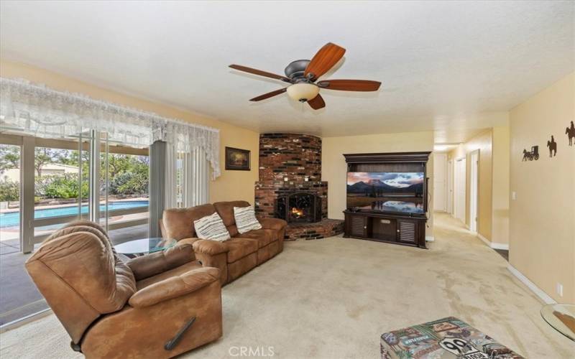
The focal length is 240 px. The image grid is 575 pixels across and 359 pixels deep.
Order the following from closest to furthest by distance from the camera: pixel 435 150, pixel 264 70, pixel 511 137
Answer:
pixel 264 70
pixel 511 137
pixel 435 150

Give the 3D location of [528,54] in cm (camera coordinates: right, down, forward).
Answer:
(201, -104, 202)

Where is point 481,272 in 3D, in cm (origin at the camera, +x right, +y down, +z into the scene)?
(280, 135, 352)

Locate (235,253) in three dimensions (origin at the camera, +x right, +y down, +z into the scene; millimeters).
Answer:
(-674, 961, 3141)

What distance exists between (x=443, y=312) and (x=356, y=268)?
1.30 metres

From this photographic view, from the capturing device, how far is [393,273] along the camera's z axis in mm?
3432

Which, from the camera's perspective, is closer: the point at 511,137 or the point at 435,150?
the point at 511,137

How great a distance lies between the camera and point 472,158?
6254mm

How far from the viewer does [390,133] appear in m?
5.46

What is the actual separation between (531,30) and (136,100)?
400 centimetres

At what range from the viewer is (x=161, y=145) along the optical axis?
3.48 metres

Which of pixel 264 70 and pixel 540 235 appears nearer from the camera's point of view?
pixel 264 70

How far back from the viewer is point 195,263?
250cm

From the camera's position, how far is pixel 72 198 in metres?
2.75

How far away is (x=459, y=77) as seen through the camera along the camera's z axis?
2.47m

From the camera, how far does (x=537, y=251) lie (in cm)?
296

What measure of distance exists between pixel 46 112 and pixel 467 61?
12.8ft

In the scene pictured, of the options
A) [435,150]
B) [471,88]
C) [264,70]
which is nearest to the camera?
[264,70]

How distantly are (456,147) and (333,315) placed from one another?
7.46 metres

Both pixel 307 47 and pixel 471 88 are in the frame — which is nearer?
pixel 307 47

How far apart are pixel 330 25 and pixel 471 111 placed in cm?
321

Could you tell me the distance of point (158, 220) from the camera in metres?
3.43

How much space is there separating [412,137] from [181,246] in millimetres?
5028
